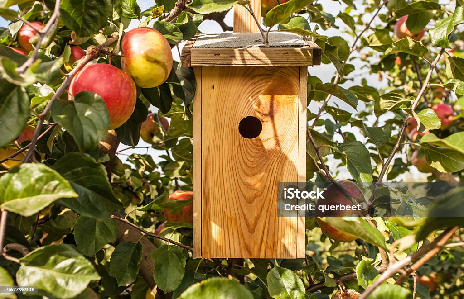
More than 4cm wide: is that true of the green leaf at x=88, y=186? Yes or no?
=> yes
How long is the red apple at x=108, y=90 from one end to the other (cm)? Use a full sentence.
=> At its longest, the red apple at x=108, y=90 measures roughly 7.5cm.
Planning a pinch grasp: is the birdhouse at x=248, y=140 narrower than the 7cm finger gap? Yes or no?
=> no
Length of the birdhouse at x=248, y=140 (longest side) (cm)? Use a full sentence.
=> The span of the birdhouse at x=248, y=140 along its longest direction is 34.9cm.
So how far is the birdhouse at x=248, y=140 from the red apple at x=108, y=90 (cm)? Use a full sentence.
=> The birdhouse at x=248, y=140 and the red apple at x=108, y=90 are 21.9cm apart.
How wide does the hand have to open to take the thin twig at x=408, y=118 (cm)? Use a full sentence.
=> The width of the thin twig at x=408, y=118 is 0.5cm.
Give an estimate of the overall length of the green leaf at x=88, y=186. (in cm) Use a full sentence.
=> The actual length of the green leaf at x=88, y=186 is close to 7.7cm.
